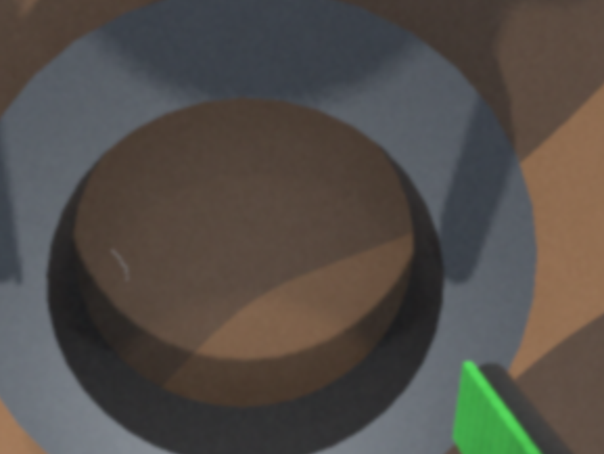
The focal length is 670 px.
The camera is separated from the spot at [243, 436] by 150 millimetres.
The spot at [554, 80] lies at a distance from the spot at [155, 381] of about 108 millimetres.
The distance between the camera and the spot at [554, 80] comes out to 147 millimetres.
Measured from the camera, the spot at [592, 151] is 152 millimetres away.
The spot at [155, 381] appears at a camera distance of 158 millimetres.
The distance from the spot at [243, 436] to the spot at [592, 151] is 96 millimetres.
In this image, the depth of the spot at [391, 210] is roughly 151 millimetres.
